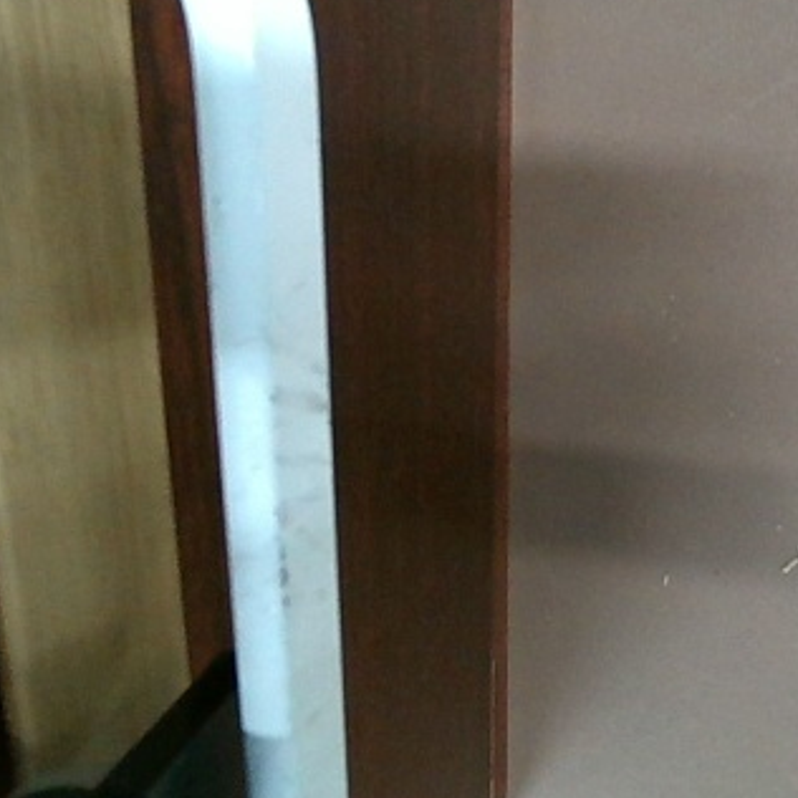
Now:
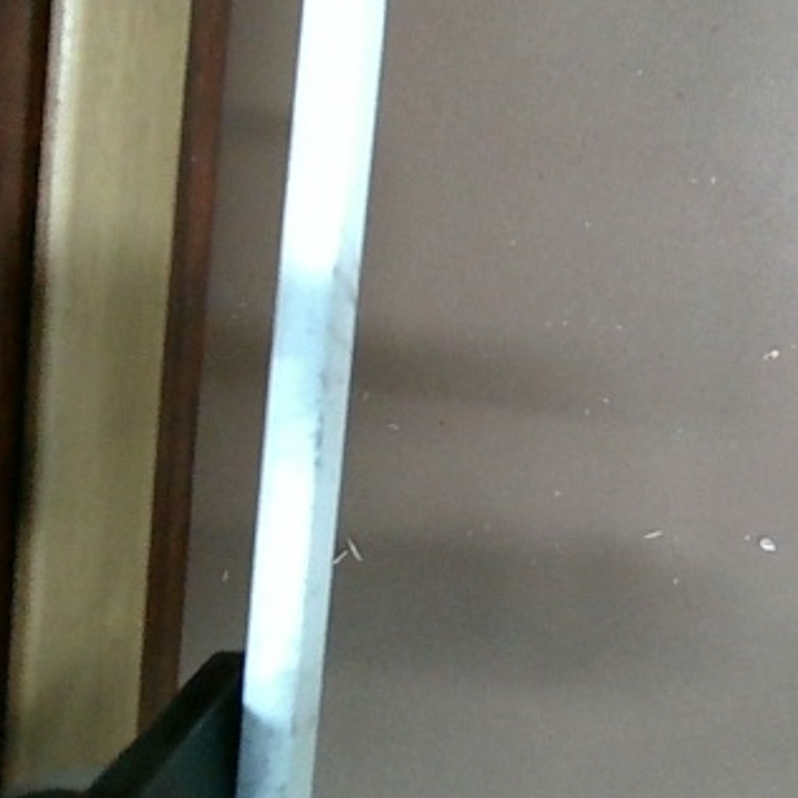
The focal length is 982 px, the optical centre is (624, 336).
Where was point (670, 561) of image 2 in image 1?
out of view
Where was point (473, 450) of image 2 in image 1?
out of view
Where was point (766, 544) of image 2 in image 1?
out of view
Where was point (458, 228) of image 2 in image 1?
out of view
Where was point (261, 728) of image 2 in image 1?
moved
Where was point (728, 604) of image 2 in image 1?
out of view
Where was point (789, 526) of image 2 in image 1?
out of view
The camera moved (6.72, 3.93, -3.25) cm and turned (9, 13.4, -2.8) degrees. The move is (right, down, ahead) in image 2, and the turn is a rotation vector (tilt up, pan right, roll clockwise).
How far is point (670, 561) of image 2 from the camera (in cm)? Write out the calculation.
Same point in image 1: out of view, so can't triangulate
Estimated depth ≈ 28.6 cm
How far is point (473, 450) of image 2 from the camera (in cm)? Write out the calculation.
Same point in image 1: out of view, so can't triangulate
Estimated depth ≈ 28.6 cm
